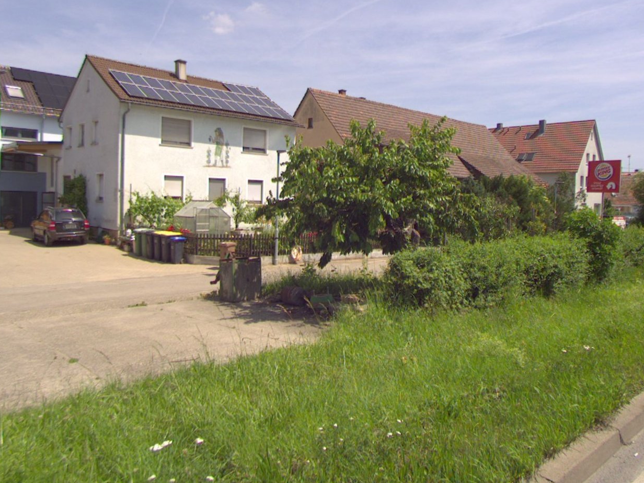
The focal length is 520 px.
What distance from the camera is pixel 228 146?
27559mm

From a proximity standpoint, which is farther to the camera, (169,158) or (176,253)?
(169,158)

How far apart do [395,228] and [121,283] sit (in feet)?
27.3

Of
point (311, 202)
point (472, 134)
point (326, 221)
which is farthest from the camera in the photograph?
point (472, 134)

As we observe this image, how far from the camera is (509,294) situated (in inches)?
327

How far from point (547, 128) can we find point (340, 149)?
198 ft

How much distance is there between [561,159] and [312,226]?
181 ft

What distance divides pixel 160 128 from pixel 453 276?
65.7ft

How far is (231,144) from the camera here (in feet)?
90.9

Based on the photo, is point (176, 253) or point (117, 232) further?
point (117, 232)

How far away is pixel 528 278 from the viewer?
10.4 meters

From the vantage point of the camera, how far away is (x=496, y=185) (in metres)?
32.1

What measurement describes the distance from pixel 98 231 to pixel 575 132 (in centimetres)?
5376

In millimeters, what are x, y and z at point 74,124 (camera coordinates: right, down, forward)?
(-13719, -6250, 28050)

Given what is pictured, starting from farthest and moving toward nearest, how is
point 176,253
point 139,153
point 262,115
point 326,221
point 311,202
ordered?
point 262,115, point 139,153, point 176,253, point 326,221, point 311,202

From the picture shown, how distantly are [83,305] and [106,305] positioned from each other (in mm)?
473

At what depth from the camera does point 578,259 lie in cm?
1185

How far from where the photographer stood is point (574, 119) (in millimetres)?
60850

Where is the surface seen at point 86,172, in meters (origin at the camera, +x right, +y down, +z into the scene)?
(-12.39, -3.48, 26.75)

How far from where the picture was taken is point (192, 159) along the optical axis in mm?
26190

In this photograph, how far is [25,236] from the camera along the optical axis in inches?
1092

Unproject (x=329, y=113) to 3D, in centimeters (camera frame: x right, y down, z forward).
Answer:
(51, -879, 3663)

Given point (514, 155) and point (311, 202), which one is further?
point (514, 155)
